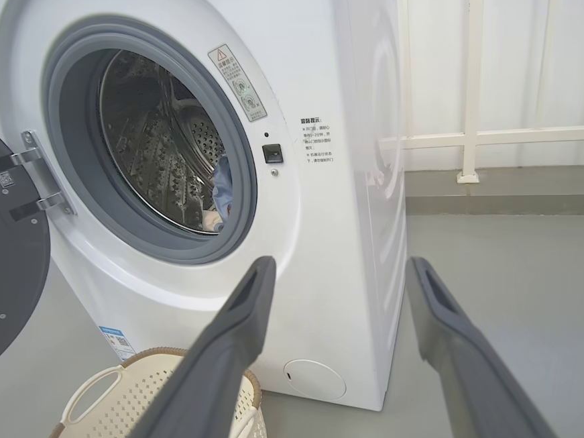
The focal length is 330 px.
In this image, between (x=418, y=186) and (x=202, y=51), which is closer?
(x=202, y=51)

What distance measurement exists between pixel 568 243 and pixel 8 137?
1211mm

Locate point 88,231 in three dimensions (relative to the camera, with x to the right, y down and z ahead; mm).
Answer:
(-331, 19, 571)

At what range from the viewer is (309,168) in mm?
342

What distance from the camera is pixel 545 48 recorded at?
33.41 inches

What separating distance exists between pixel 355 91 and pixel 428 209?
34.78 inches

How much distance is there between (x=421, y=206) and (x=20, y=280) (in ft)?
3.386

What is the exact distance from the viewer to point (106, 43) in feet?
1.238

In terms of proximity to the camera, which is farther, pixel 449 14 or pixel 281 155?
pixel 449 14

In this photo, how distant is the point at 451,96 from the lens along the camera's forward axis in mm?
994

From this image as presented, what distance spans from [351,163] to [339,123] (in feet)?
0.140

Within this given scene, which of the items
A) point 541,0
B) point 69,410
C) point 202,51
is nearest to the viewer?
point 202,51

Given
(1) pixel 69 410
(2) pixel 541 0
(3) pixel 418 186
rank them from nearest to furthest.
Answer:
(1) pixel 69 410 < (2) pixel 541 0 < (3) pixel 418 186

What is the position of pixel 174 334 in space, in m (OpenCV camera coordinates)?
(-0.203, 0.201, 0.603)

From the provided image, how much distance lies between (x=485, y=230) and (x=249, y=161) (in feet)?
2.816

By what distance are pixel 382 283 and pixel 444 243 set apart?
1.840ft

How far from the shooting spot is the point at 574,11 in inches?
30.96

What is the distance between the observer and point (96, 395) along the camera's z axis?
753 millimetres

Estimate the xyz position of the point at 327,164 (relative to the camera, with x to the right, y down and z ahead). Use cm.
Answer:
(3.6, -5.5, 33.2)

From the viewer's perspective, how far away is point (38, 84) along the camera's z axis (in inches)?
17.76

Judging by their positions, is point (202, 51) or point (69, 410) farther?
point (69, 410)

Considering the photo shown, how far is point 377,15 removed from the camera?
0.399 meters

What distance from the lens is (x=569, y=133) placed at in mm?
911
